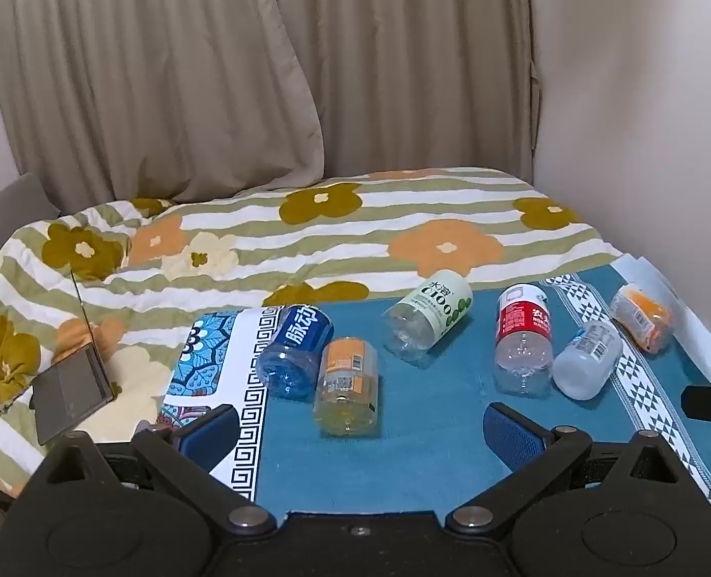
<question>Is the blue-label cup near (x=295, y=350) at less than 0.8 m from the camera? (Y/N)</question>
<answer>Y</answer>
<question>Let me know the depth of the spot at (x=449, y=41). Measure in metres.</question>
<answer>1.215 m</answer>
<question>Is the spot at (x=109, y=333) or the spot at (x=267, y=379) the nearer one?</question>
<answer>the spot at (x=267, y=379)</answer>
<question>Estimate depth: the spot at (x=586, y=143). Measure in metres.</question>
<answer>1.055 m</answer>
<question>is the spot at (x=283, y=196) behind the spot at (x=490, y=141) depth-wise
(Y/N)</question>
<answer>N</answer>
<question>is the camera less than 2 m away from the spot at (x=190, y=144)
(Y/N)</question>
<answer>Y</answer>
